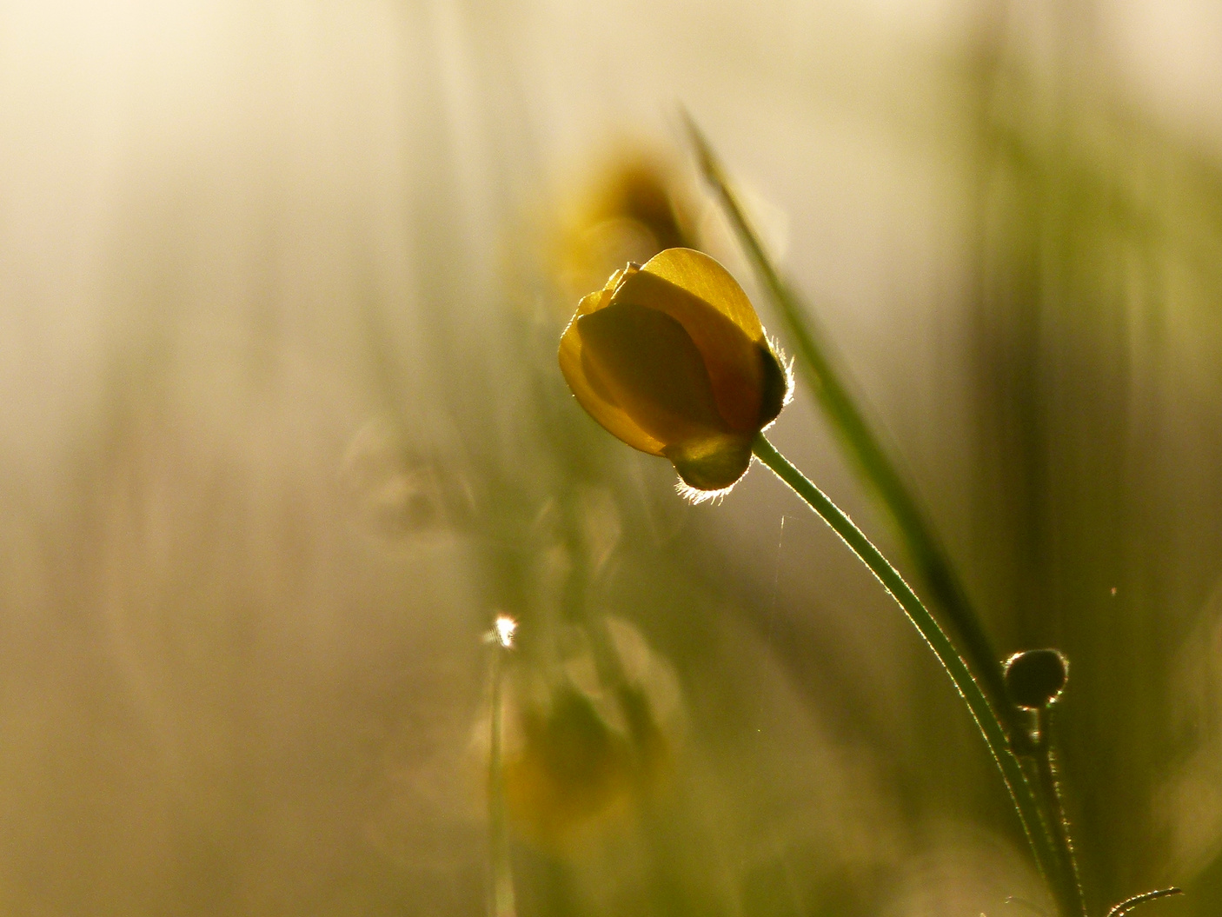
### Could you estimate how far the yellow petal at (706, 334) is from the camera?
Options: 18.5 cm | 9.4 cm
9.4 cm

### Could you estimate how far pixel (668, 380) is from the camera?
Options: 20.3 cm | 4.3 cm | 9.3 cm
9.3 cm

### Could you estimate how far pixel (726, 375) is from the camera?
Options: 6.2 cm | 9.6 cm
9.6 cm

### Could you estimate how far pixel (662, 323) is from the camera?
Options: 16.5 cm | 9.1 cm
9.1 cm

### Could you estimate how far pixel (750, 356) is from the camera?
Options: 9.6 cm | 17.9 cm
9.6 cm

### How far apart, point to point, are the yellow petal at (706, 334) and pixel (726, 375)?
0.3 cm

